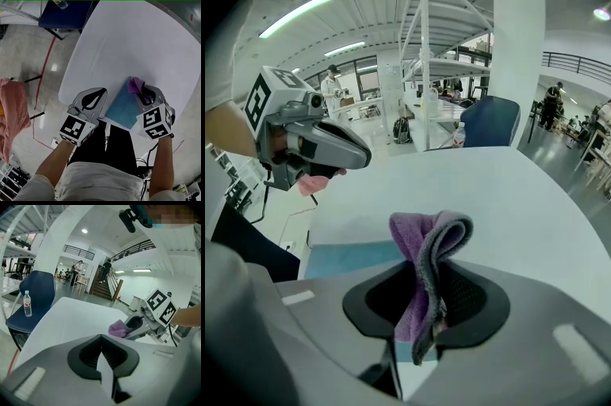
From the cloth at (x=431, y=246) to the notebook at (x=350, y=257) it is 13.1 cm.
The 3D distance between the spot at (x=340, y=185) and the spot at (x=438, y=228) comes to 27.2 cm.
Of the notebook at (x=350, y=257) and the cloth at (x=431, y=246), the one farther from the camera is the notebook.
In camera coordinates, the spot at (x=521, y=228) has a depth of 14.4 cm.
Measured from the camera, the spot at (x=433, y=247) is 9.4 cm away.
